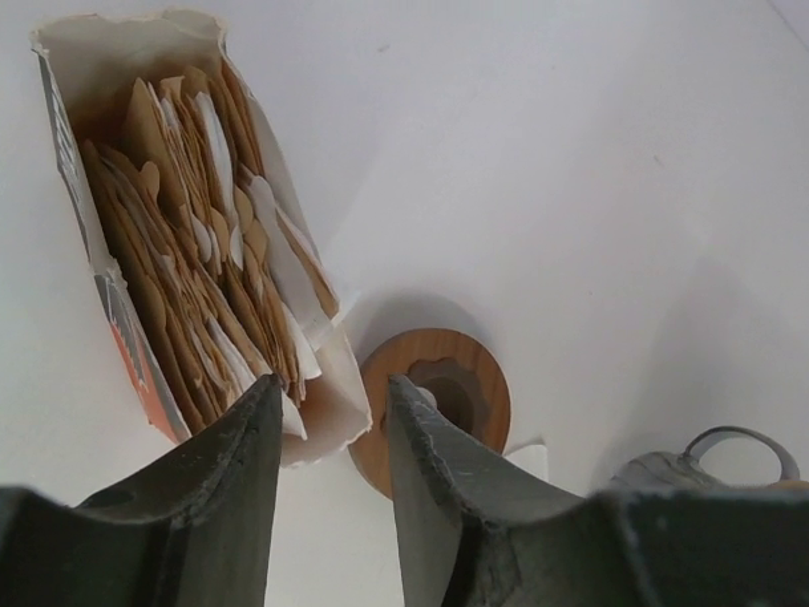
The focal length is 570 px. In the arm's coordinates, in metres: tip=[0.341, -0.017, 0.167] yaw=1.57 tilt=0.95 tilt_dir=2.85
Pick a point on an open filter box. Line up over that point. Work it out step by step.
Open filter box: pixel (172, 225)
Going straight down, the gripper lands at: (222, 359)
Error right in the image ≈ -0.035 m
Error up in the image ≈ 0.050 m
Image right, in the arm's axes = (cos(yaw), sin(yaw)) = (cos(1.57), sin(1.57)) = (0.001, 1.000)
Image up, in the arm's axes = (-sin(yaw), cos(yaw)) = (-1.000, 0.001)
Move = error right * image right + error up * image up = -0.035 * (0.001, 1.000) + 0.050 * (-1.000, 0.001) = (-0.050, -0.035) m
New position = tip + move = (0.341, -0.017) + (-0.050, -0.035) = (0.291, -0.052) m
Distance to move = sqrt((-0.050)^2 + (-0.035)^2) = 0.061 m
Lined up before the move (within 0.02 m)? 0.061 >= 0.02, so no
